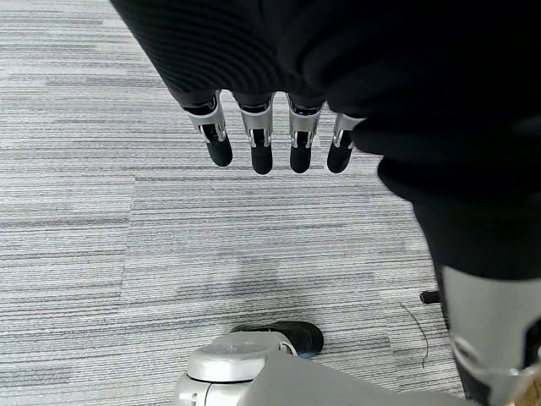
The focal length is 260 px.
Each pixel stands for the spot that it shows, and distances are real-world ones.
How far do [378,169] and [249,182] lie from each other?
53.3 centimetres

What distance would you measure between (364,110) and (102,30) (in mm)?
900

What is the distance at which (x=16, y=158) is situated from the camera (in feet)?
1.82

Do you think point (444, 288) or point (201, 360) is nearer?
point (444, 288)

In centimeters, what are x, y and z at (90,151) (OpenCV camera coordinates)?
(-40.5, -14.4, 57.9)

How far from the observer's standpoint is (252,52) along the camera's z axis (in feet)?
0.24

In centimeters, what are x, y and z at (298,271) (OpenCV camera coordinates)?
(4.7, 11.0, 54.7)

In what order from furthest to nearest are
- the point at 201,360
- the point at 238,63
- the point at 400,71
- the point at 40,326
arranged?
the point at 40,326, the point at 201,360, the point at 238,63, the point at 400,71

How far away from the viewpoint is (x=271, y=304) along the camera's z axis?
523 mm

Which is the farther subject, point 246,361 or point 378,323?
point 378,323

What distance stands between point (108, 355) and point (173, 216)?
0.27m

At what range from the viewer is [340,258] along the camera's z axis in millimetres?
564

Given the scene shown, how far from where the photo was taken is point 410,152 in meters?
0.06

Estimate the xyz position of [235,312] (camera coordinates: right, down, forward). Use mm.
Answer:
(-79, 182, 511)

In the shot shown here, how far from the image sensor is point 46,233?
0.52 meters

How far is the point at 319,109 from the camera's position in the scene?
0.484 ft

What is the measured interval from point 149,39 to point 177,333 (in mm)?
517

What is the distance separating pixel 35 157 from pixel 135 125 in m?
0.21

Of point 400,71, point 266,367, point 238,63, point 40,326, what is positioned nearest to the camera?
point 400,71

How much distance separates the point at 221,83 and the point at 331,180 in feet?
1.82

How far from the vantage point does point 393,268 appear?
57.0cm

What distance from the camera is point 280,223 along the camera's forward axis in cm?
57.4

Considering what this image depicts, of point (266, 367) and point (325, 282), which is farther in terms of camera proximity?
point (325, 282)
